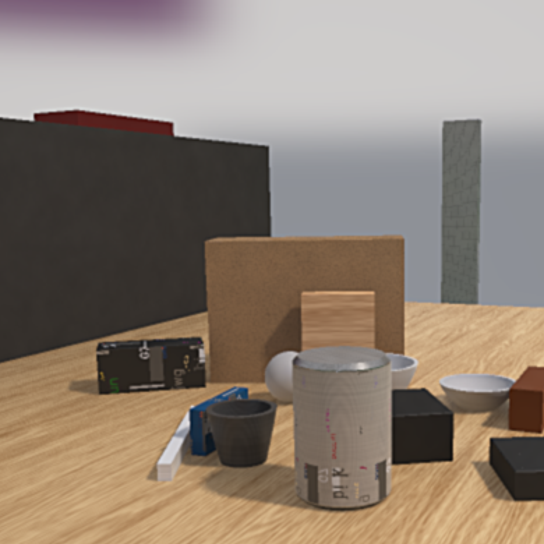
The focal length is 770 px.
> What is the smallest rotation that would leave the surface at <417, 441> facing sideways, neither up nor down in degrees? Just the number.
0
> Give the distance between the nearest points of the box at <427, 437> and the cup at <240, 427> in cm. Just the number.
9.2
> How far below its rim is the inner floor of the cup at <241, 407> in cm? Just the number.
4.4
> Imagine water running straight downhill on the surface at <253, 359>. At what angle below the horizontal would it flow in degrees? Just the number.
90
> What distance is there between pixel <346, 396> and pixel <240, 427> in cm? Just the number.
13.4
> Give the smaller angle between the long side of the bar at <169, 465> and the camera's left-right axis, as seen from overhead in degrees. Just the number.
87
